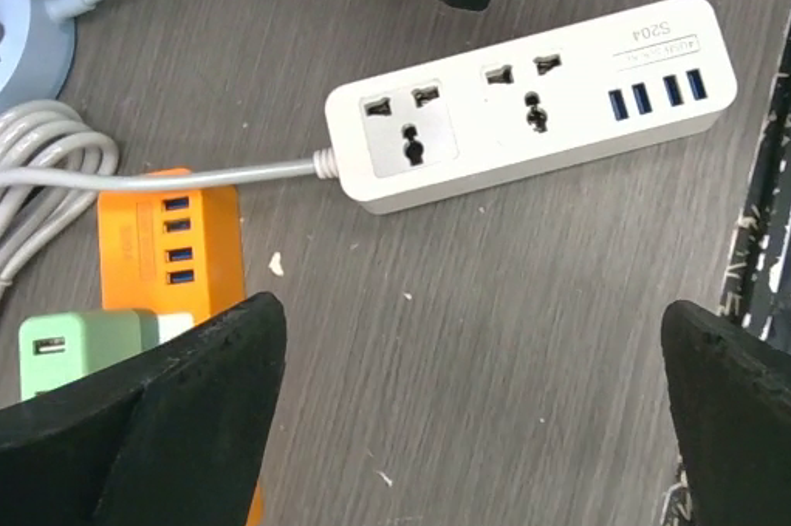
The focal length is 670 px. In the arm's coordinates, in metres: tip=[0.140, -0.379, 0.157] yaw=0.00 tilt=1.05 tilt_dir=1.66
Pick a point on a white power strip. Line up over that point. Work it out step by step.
White power strip: at (595, 88)
Where the gripper would land: (525, 327)
Gap right in the picture ≈ 0.031 m
Gap up in the picture ≈ 0.090 m
Picture right, in the arm's axes = (cos(yaw), sin(yaw)) = (cos(0.00), sin(0.00)) = (1.000, 0.000)
Picture up, in the arm's axes = (-sin(yaw), cos(yaw)) = (0.000, 1.000)
Move = gap right * picture right + gap up * picture up = 0.031 * (1.000, 0.000) + 0.090 * (0.000, 1.000) = (0.031, 0.090) m
Goal = tip + move = (0.140, -0.379) + (0.031, 0.090) = (0.171, -0.289) m
Length of the move = sqrt(0.031^2 + 0.090^2) = 0.095 m
Lined up before moving (within 0.02 m)? 0.095 >= 0.02, so no
